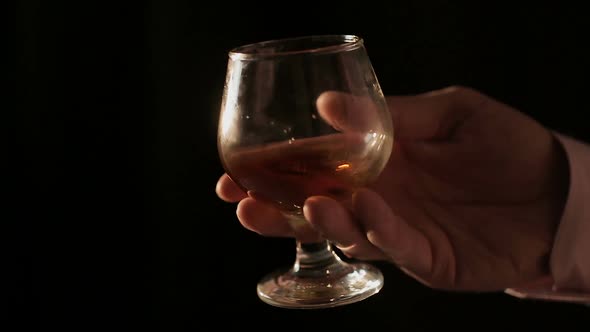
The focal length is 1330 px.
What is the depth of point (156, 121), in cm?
83.3
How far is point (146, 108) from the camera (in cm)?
82.8
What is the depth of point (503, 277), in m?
0.688
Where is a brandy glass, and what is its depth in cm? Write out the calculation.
Pixel: (305, 151)
Edges: (297, 37), (321, 307)
Size in pixels = sqrt((321 - 297)^2 + (307 - 37)^2) = 271 px
Physical size ≈ 11.8 cm
Depth = focal length * physical size / size in pixels = 1330 * 11.8 / 271 = 57.9 cm
